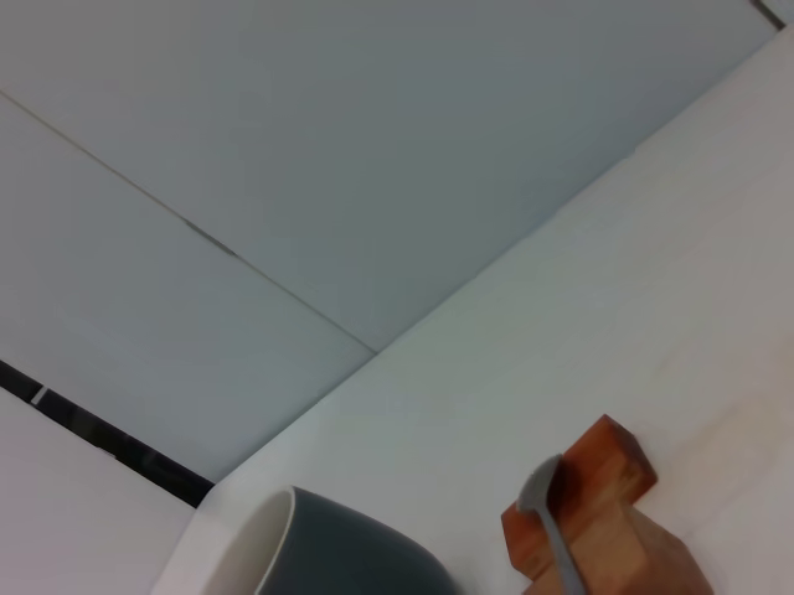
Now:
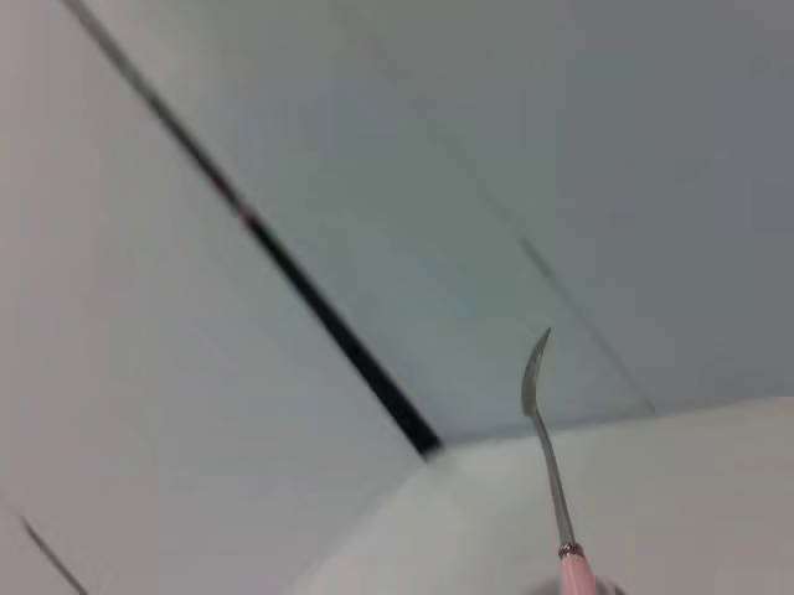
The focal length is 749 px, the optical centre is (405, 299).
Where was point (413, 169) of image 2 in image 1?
[43, 161]
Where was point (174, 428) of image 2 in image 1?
out of view
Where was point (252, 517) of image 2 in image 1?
out of view
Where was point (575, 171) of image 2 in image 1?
[203, 110]
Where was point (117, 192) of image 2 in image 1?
out of view
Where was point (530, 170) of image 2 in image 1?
[160, 122]
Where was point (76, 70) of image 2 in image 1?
out of view
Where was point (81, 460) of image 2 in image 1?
out of view
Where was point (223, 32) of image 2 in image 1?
out of view
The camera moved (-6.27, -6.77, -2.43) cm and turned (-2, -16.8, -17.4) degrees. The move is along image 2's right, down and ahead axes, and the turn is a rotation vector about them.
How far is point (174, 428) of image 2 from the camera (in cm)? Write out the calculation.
Match in image 1: out of view, so can't triangulate
Depth by eye ≈ 85.3 cm
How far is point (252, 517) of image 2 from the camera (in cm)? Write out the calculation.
Match in image 1: out of view, so can't triangulate
Depth by eye ≈ 87.1 cm
